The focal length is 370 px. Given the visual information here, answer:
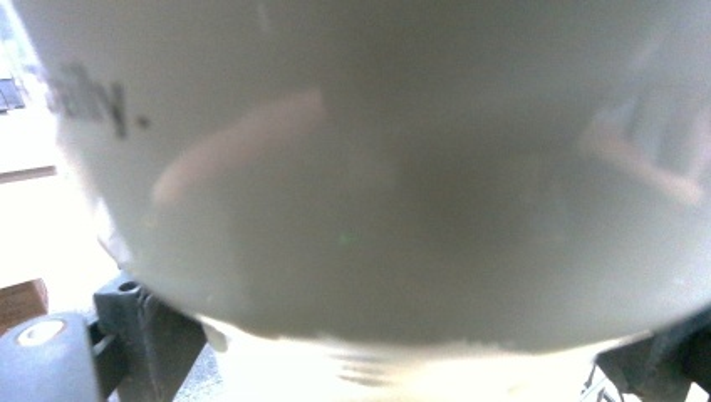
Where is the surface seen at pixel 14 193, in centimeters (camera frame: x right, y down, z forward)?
(-100.0, -2.3, 105.9)

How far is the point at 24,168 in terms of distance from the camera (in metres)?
1.029

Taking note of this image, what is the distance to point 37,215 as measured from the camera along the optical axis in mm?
1108

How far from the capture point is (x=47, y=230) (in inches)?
44.74

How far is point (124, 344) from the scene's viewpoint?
75 millimetres

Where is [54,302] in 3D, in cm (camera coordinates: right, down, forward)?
(-134.5, 45.2, 161.3)

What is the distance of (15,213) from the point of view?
1077mm

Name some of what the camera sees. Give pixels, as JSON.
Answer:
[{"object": "cup wall", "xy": [361, 168]}]

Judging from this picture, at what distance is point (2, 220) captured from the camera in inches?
41.89

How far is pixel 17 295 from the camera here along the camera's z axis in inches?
55.89

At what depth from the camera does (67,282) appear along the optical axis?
5.765ft
